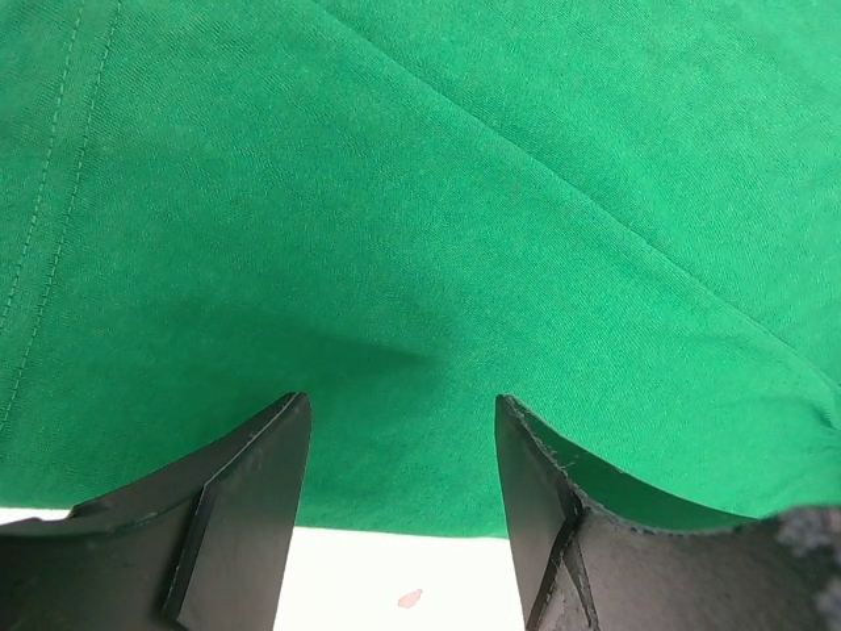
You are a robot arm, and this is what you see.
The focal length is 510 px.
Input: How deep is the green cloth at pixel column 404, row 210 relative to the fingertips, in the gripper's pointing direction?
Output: 1.7 in
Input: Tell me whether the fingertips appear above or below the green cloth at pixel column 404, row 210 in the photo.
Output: below
